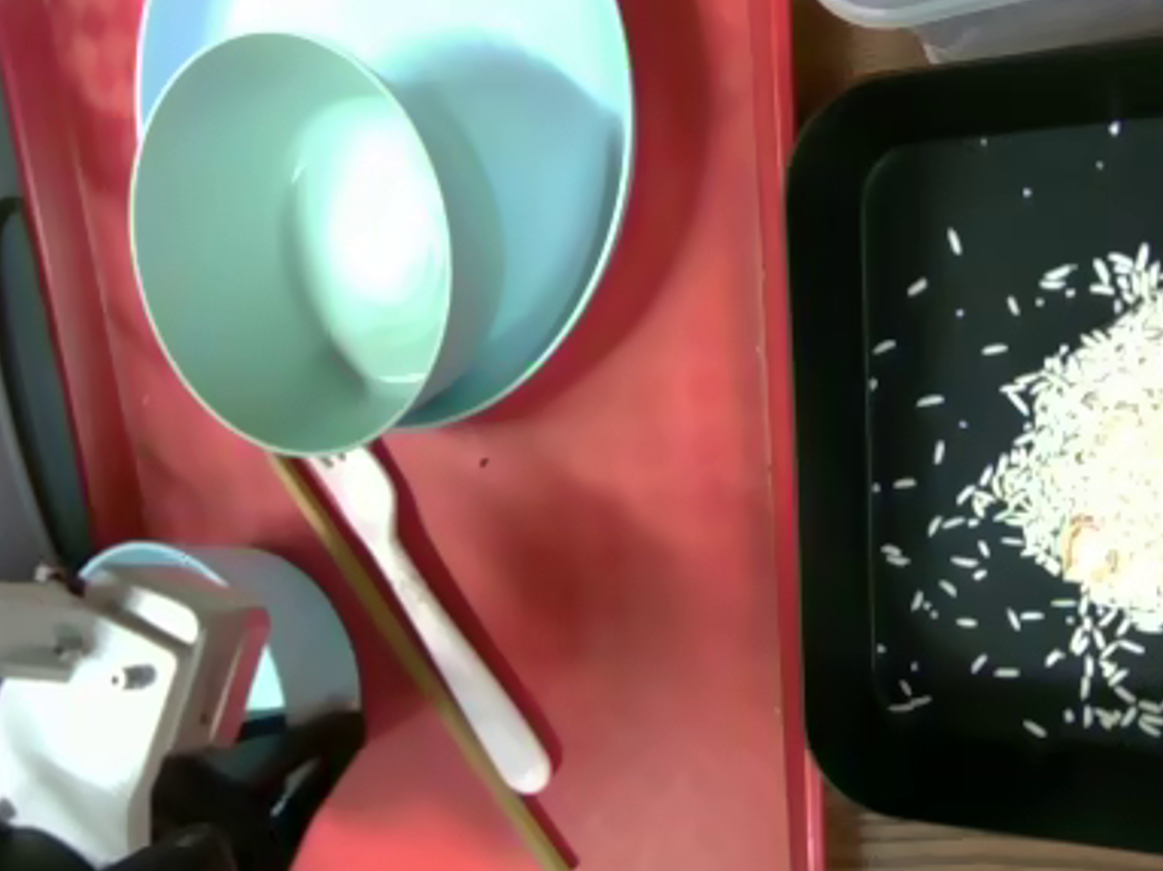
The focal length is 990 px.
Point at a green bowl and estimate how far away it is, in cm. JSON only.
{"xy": [289, 226], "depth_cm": 33.1}
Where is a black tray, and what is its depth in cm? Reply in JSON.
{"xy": [918, 156], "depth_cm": 25.8}
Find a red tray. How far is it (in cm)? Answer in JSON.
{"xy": [602, 502], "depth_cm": 31.6}
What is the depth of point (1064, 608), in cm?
27.0
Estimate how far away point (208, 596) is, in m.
0.248
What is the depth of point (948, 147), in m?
0.255
